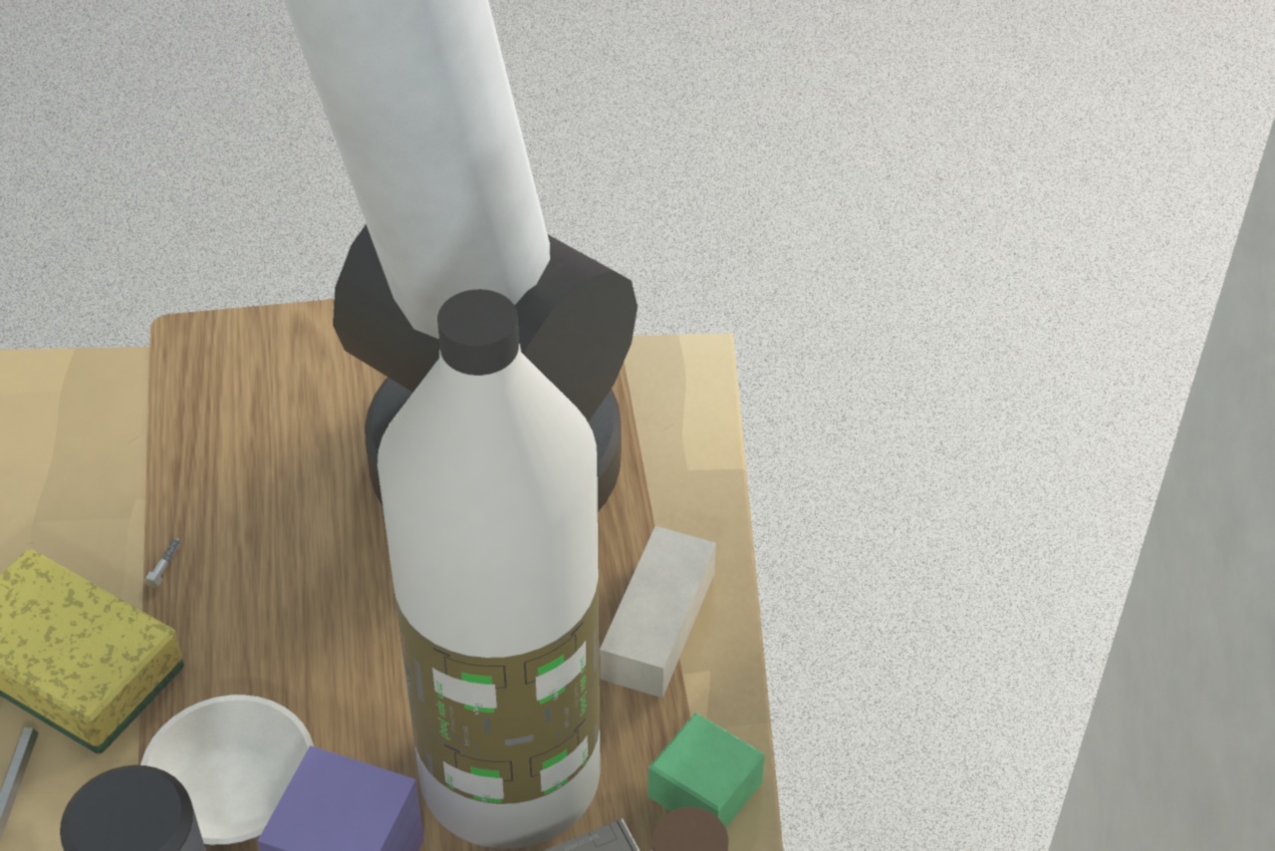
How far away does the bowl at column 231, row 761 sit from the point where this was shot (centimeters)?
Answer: Depth: 98.9 centimetres.
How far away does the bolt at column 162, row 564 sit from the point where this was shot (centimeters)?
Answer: Depth: 106.6 centimetres.
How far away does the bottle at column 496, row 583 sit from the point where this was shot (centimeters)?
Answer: Depth: 81.0 centimetres.
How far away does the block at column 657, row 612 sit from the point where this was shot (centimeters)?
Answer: Depth: 102.4 centimetres.
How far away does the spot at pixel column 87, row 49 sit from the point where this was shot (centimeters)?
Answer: Depth: 251.2 centimetres.
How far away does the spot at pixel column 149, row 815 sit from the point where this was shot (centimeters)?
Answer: Depth: 81.9 centimetres.
